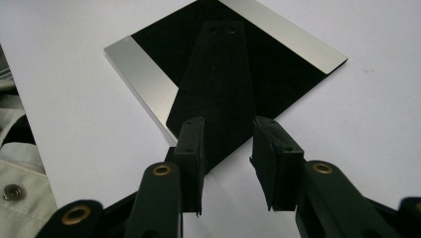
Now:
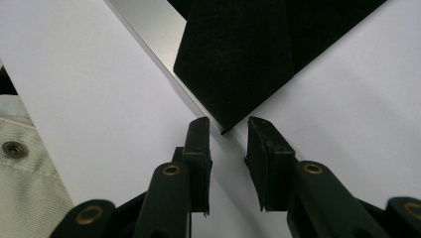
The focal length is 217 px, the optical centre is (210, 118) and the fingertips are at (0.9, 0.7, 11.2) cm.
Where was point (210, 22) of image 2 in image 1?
[197, 89]
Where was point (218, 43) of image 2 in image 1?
[202, 105]
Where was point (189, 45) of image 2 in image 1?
[179, 106]
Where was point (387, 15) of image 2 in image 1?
[326, 89]
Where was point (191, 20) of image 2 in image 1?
[181, 87]
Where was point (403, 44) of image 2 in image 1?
[339, 109]
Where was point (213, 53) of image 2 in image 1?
[197, 112]
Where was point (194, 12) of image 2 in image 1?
[184, 82]
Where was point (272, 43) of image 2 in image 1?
[242, 105]
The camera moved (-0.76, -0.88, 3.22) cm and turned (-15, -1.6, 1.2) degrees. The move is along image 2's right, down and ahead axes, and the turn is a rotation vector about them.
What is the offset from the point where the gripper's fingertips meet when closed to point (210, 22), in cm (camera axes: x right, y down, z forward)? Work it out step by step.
Match in image 1: (197, 89)
Lens distortion: small
With the camera's turn undone = (197, 89) rotated by (15, 1.6, -1.2) degrees = (201, 28)
Parallax in x = 201 − 210 = -9 px, too small to triangulate
Estimated depth ≈ 13.2 cm
Right of the camera = (x − centre x) × depth ÷ focal length = (210 − 210) × 13.2 ÷ 217 = 0.0 cm
Down from the camera = (y − centre y) × depth ÷ focal length = (22 − 118) × 13.2 ÷ 217 = -5.8 cm
Offset = (right, down, depth) − fingertips = (0.0, -5.8, 13.2) − (0.9, 0.7, 11.2) = (-0.9, -6.5, 2.0) cm
Between the fingers? no
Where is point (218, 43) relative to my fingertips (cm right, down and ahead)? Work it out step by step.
Match in image 1: (202, 105)
Lens distortion: small, but there's too little parallax to triangulate reliably
Estimated depth ≈ 12.8 cm
Right of the camera = (x − centre x) × depth ÷ focal length = (218 − 210) × 12.8 ÷ 217 = 0.5 cm
Down from the camera = (y − centre y) × depth ÷ focal length = (43 − 118) × 12.8 ÷ 217 = -4.4 cm
Offset = (right, down, depth) − fingertips = (0.5, -4.4, 12.8) − (0.9, 0.7, 11.2) = (-0.4, -5.1, 1.6) cm
Between the fingers? no
